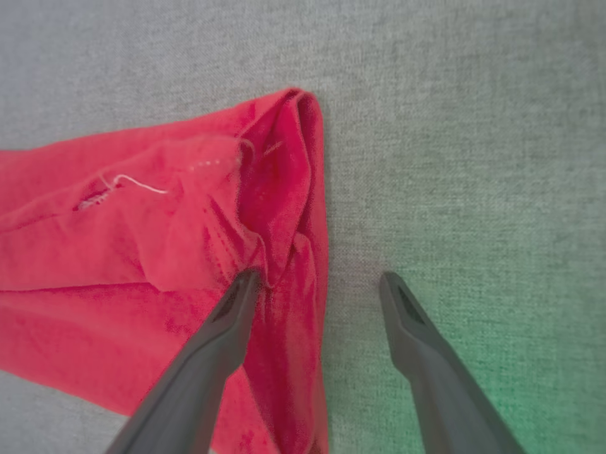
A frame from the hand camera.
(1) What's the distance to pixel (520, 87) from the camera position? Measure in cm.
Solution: 9 centimetres
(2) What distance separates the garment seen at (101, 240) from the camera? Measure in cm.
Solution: 13 centimetres
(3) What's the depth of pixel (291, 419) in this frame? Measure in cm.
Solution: 11 centimetres
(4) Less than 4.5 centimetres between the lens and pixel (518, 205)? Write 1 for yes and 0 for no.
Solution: 0
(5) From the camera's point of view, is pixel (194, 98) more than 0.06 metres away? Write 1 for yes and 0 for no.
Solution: 1
